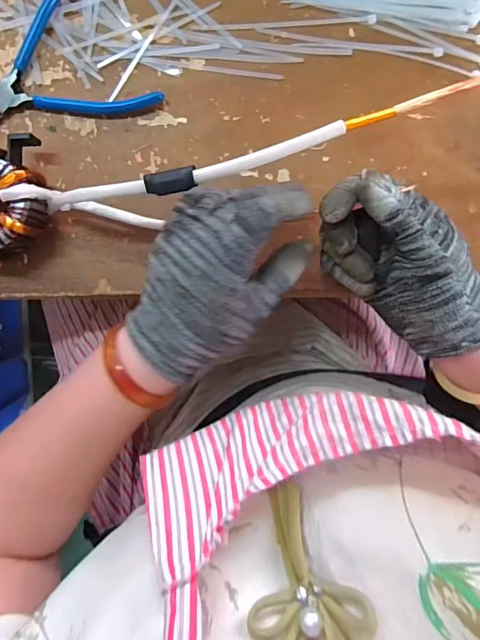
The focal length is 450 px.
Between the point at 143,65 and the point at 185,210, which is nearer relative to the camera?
the point at 185,210

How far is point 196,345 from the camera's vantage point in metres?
0.279

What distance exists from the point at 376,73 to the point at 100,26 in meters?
0.229

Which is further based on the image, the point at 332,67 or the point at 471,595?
the point at 332,67

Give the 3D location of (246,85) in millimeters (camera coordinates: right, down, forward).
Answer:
(5, -191, 330)

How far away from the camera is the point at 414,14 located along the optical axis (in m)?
0.319

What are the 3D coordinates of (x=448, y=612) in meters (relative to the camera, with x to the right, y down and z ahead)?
(0.083, 0.113, 0.225)

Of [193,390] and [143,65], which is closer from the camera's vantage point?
[143,65]

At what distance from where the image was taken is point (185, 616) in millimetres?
218

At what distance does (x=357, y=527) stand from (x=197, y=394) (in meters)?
0.221

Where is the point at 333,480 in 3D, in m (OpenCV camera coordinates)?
(0.048, 0.080, 0.273)

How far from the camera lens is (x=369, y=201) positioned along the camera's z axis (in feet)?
0.859

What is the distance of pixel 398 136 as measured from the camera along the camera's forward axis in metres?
0.341

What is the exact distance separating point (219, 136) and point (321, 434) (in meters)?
0.225

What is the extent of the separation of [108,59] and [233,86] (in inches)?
4.20

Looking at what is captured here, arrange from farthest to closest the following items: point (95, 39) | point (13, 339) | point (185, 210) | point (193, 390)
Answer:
point (13, 339) → point (193, 390) → point (95, 39) → point (185, 210)

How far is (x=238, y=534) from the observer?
0.866 feet

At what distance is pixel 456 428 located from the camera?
0.772 ft

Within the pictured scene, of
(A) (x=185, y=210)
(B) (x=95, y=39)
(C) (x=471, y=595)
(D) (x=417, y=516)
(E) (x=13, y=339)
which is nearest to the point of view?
(C) (x=471, y=595)

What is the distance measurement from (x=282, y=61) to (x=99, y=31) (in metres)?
0.155

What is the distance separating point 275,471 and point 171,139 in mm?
244

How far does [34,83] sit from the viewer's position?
321 mm

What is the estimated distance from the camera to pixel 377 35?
32.6 cm
